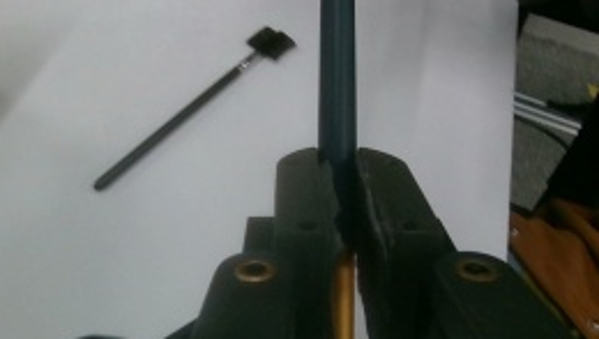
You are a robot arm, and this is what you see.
Which of the spot at pixel (x=411, y=243) or the spot at pixel (x=473, y=123) is the shorter distance from the camera?
spot at pixel (x=411, y=243)

How far back from the lens is the spot at pixel (x=577, y=125)? (in centimetres) No need to be exact.
136

camera distance: the spot at pixel (x=535, y=167) less than the spot at pixel (x=284, y=211)? Answer yes or no.
no

the spot at pixel (x=173, y=130) vs the spot at pixel (x=35, y=282), which is further away
spot at pixel (x=173, y=130)

dist the spot at pixel (x=473, y=123) to the spot at pixel (x=577, y=125)? (in centimetres) No need to be exact.
121

